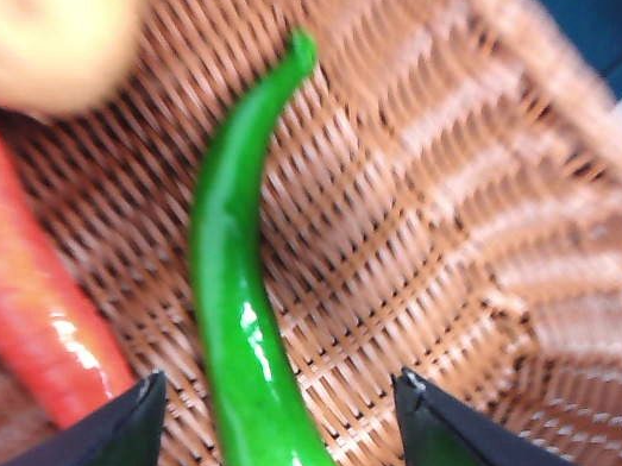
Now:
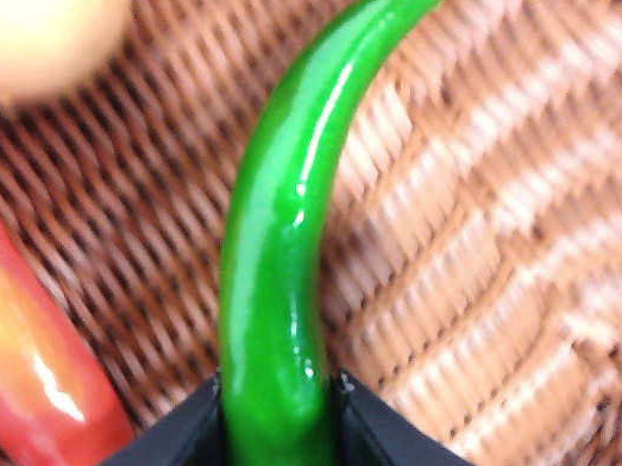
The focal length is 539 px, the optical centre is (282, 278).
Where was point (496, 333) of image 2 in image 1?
[429, 305]
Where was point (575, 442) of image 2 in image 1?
[495, 393]
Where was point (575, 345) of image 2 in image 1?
[493, 312]
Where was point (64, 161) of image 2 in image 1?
[79, 166]
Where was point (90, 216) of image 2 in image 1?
[99, 210]
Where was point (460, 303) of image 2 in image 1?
[399, 281]
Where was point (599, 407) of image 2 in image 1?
[515, 365]
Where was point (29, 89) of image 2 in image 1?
[58, 106]
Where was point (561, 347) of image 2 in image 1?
[483, 314]
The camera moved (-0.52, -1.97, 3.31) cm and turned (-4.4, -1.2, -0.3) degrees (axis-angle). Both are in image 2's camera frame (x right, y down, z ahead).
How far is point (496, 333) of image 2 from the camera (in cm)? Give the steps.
In image 1: (429, 305)
Lens distortion: small
Without the rotation = (429, 305) rotated by (4.4, 1.2, 0.3) degrees = (441, 264)
Parallax in y = 264 - 333 = -69 px
Pixels from centre = 264 - 278 = -14 px
Depth = (focal length · move down - pixels from centre · move ahead) / parallax = (539 · (-1.97) - (-14) · 3.31) / (-69) = (-1061.83 - (-46.34)) / (-69) = -1015.49 / (-69) = 14.7 cm
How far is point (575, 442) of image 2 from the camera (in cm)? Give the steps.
In image 1: (495, 393)
Lens distortion: small
Without the rotation = (495, 393) rotated by (4.4, 1.2, 0.3) degrees = (505, 352)
Parallax in y = 352 - 442 = -90 px
Pixels from centre = 352 - 278 = 74 px
Depth = (focal length · move down - pixels from centre · move ahead) / parallax = (539 · (-1.97) - 74 · 3.31) / (-90) = (-1061.83 - 244.94) / (-90) = -1306.77 / (-90) = 14.5 cm
